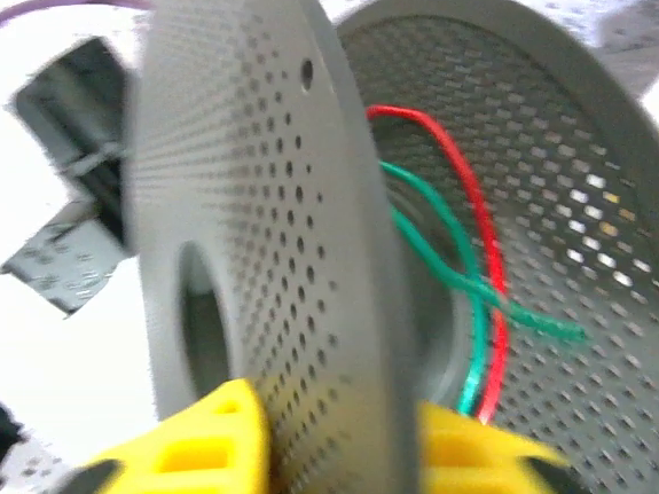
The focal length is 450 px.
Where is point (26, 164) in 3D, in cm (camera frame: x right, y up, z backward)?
(-43.4, 11.8, -62.5)

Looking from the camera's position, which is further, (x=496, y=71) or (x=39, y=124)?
(x=39, y=124)

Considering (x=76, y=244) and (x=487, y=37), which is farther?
(x=76, y=244)

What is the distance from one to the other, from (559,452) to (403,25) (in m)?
0.133

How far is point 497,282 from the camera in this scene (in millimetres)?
128

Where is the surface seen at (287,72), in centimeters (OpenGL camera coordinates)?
(-0.7, 2.7, -6.8)

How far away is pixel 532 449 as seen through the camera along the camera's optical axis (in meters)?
0.066

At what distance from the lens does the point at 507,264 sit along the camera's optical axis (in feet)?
0.414

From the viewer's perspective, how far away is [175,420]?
7.6 cm

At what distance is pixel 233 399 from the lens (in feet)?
0.275

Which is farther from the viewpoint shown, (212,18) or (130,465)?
(212,18)

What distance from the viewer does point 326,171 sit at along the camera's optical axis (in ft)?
0.199

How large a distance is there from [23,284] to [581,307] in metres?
0.313

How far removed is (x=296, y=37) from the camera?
0.215 ft

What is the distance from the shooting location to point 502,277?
127 millimetres

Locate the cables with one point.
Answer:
(456,274)

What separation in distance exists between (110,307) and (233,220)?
696mm

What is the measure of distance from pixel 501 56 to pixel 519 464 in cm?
10.2
